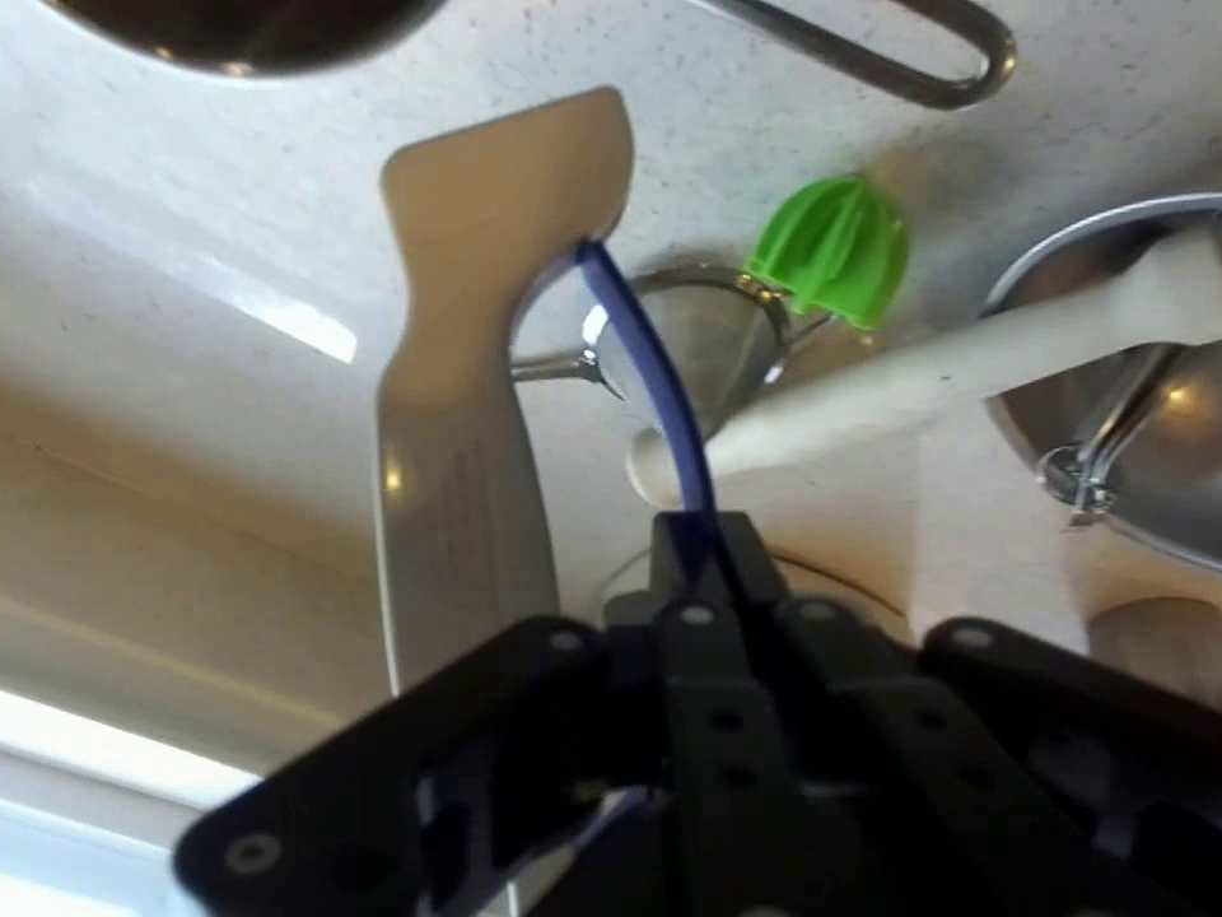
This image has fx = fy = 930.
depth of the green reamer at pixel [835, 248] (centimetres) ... 36
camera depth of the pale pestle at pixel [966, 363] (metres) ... 0.37
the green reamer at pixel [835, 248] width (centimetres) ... 6
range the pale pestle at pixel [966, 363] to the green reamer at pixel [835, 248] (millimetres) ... 73
